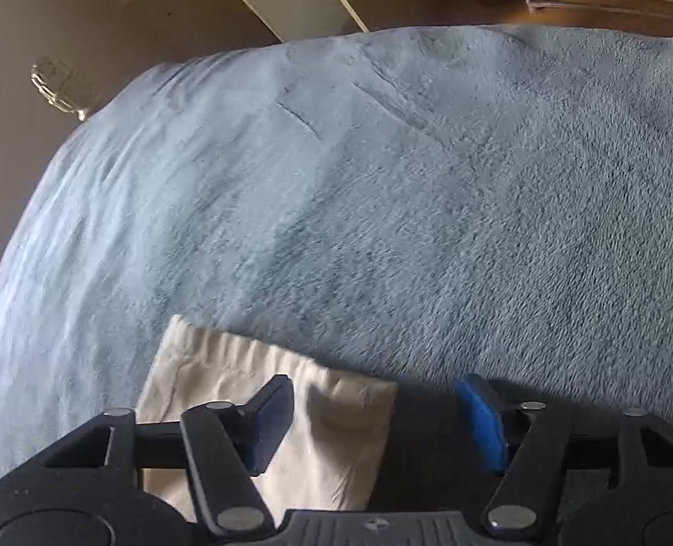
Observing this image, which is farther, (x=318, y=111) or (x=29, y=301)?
(x=29, y=301)

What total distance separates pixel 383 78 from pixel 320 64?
72mm

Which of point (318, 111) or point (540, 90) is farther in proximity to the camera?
point (318, 111)

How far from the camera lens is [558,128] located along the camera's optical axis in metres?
0.179

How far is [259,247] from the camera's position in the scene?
249 millimetres

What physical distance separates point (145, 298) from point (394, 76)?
212 mm

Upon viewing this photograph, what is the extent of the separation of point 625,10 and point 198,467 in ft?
3.632

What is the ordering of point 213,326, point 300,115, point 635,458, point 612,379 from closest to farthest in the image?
point 635,458
point 612,379
point 213,326
point 300,115

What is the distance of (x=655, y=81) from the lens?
0.160 m

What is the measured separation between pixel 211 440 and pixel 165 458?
0.047 feet

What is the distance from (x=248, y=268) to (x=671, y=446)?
214 millimetres

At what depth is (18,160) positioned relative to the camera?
1.100m

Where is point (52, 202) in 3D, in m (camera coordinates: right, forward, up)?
(-0.386, 0.538, 0.094)

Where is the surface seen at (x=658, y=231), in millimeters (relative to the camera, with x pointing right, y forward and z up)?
(113, 135, 15)

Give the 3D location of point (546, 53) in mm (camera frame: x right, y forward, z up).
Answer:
(106, 204, 115)

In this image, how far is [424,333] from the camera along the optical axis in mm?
170

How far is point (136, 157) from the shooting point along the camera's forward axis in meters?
0.424

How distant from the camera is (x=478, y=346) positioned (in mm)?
156

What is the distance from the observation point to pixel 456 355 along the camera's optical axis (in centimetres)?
16.0

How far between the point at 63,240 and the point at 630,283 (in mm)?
510

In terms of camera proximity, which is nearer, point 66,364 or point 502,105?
point 502,105

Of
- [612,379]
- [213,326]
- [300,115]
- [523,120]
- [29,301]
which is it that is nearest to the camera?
[612,379]

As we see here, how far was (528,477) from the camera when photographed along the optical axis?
2.57 inches
